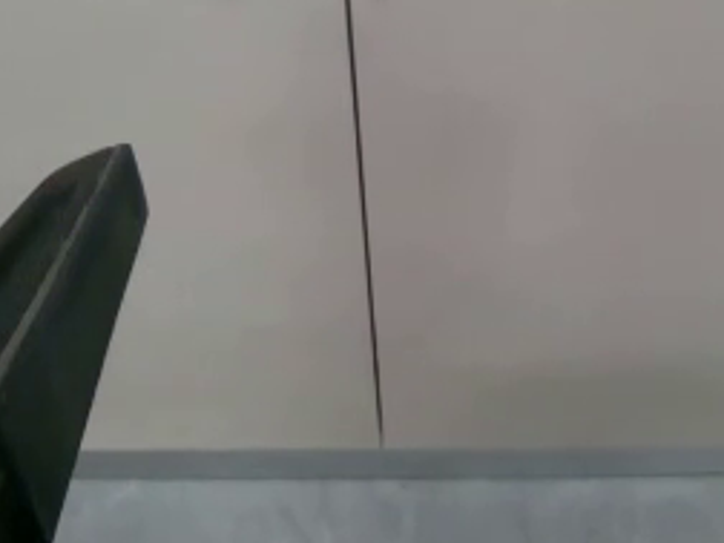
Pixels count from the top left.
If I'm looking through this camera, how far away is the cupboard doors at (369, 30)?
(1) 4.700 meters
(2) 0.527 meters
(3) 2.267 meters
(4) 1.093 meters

(2)

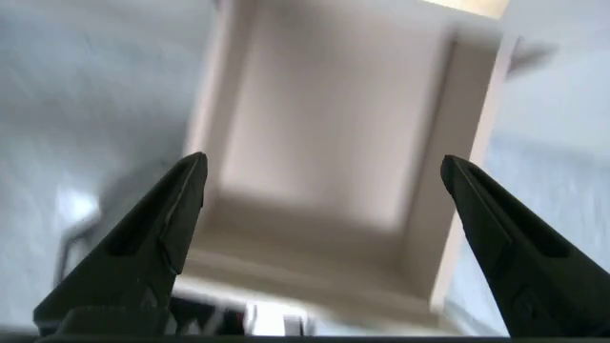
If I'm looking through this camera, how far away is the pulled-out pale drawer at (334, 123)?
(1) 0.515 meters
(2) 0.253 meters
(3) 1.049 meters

(1)

